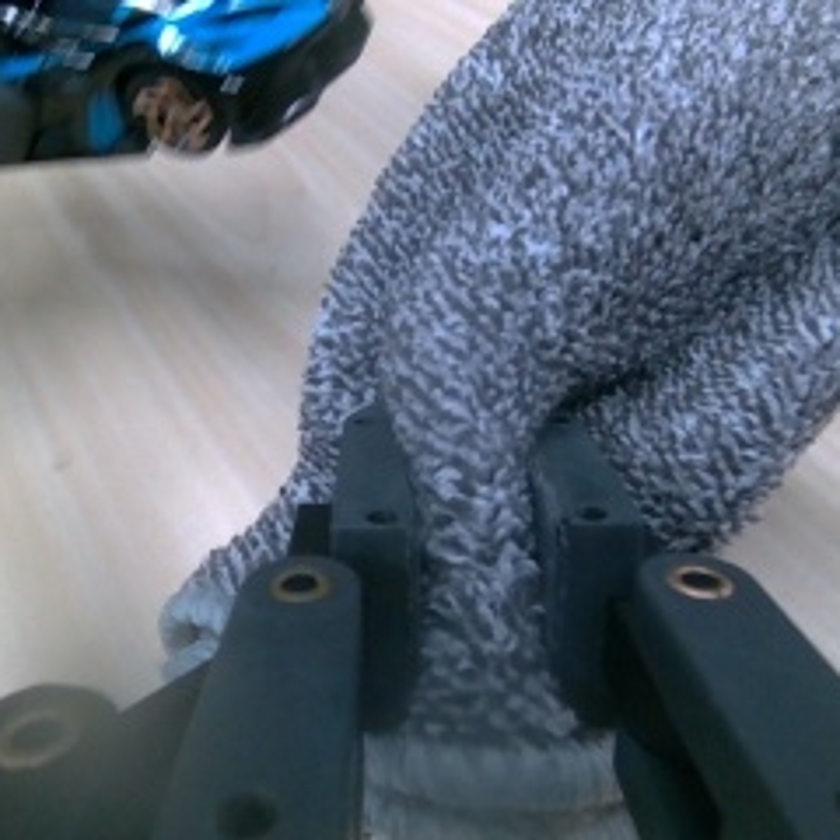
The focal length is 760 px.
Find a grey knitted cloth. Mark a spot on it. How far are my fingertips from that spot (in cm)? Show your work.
Where the fingertips would meet: pixel (451, 463), depth ≈ 11.2 cm
Grey knitted cloth: pixel (684, 222), depth ≈ 9.0 cm
Forward = object depth − fingertip depth = 9.0 − 11.2 = -2.2 cm
Right of the fingertips ≈ 2.6 cm
Down from the fingertips ≈ -3.0 cm
Straight-line distance = √(forward² + right² + down²) = √((-2.2)² + 2.6² + (-3.0)²) = 4.5 cm
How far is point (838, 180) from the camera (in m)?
0.091
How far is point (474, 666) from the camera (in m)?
0.083
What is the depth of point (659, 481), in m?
0.094
